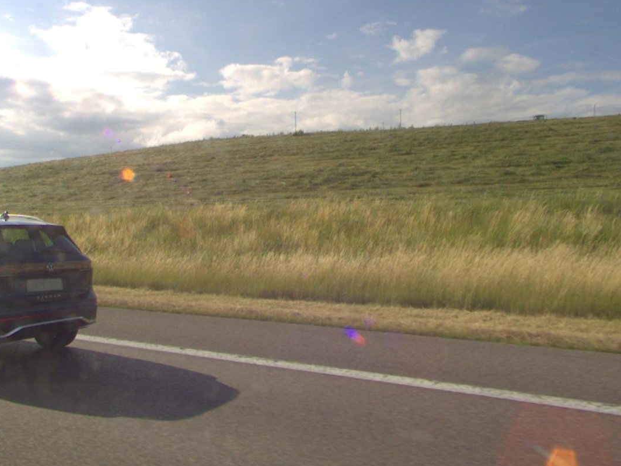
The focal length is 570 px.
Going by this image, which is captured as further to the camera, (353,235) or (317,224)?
(317,224)

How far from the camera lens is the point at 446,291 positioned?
12016 millimetres

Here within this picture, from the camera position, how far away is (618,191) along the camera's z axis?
29.6 meters

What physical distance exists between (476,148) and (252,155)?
26695 millimetres

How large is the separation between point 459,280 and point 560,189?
21.9 meters

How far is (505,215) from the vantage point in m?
25.0

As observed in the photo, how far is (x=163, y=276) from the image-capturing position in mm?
15315

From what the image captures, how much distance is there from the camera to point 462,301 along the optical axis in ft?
38.1

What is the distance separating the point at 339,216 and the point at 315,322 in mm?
15795

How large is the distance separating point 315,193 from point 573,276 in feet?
91.2

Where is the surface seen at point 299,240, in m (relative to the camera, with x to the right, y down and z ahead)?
(-0.47, 0.28, 22.26)

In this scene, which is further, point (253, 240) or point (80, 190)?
point (80, 190)

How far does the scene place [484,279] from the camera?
12294mm

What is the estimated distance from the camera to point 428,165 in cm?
4441

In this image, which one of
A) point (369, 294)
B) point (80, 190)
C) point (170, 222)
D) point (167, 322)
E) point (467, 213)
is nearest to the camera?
point (167, 322)

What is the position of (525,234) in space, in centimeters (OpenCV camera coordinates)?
(689, 3, 1980)

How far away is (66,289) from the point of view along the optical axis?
586 cm

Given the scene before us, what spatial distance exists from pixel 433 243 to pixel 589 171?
19031mm

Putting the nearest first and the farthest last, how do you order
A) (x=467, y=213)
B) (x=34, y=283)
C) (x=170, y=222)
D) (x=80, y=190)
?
(x=34, y=283) < (x=467, y=213) < (x=170, y=222) < (x=80, y=190)

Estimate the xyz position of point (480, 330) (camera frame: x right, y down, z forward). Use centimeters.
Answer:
(241, 135, 874)

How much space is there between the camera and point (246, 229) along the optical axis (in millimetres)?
23769

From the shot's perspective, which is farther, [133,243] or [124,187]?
[124,187]

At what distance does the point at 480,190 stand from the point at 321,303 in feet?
74.9
